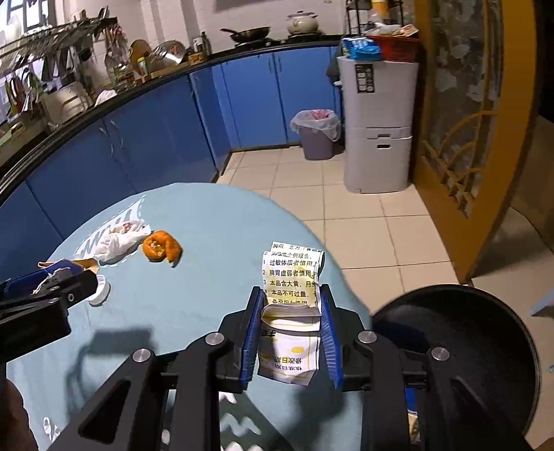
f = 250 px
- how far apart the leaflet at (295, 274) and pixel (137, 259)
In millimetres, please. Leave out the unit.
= 248
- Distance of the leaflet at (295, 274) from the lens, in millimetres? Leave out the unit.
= 114
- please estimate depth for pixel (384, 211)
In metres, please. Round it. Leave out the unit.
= 1.11
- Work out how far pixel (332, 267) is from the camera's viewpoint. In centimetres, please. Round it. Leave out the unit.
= 22
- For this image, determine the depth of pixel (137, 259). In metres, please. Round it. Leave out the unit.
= 0.27
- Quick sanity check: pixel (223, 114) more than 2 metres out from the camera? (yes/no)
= No
